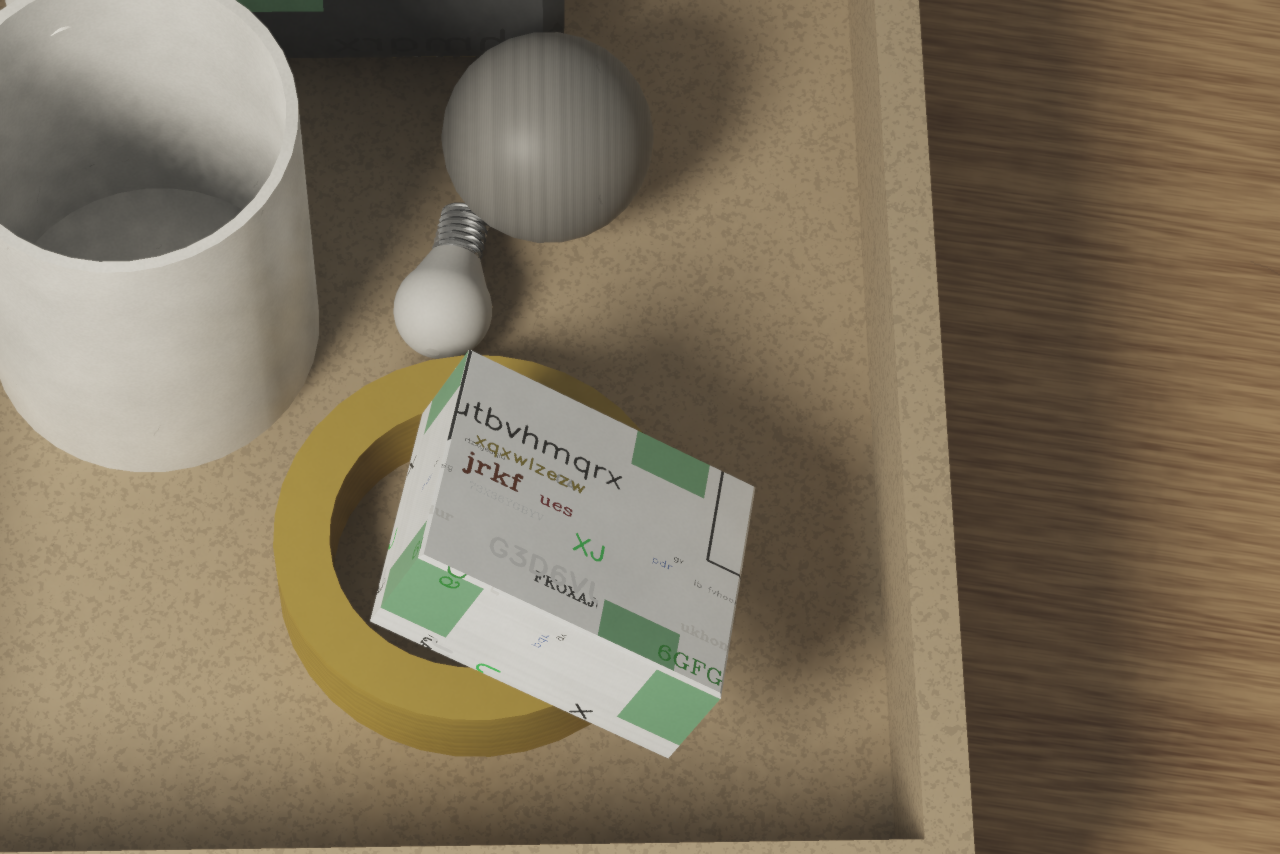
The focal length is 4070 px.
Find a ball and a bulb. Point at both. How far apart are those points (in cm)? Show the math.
Ball: at (547, 137), depth ~ 106.6 cm
Bulb: at (447, 290), depth ~ 108.4 cm
Offset across the image ~ 4.8 cm
Depth offset = 108.4 - 106.6 = 1.8 cm
Distance = sqrt(offset across the image**2 + depth offset**2) = sqrt(4.8**2 + 1.8**2) = 5.1 cm
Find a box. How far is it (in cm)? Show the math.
Pixel: (567, 555)
Edges: (406, 479), (731, 628)
Size in pixels = sqrt((731 - 406)**2 + (628 - 479)**2) = 358 px
Physical size ~ 8.8 cm
Distance from the camera = focal length * physical size / size in pixels = 4070 * 8.8 / 358 = 100.0 cm
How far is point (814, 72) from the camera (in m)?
1.149
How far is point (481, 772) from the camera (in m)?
1.049
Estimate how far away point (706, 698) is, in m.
0.987
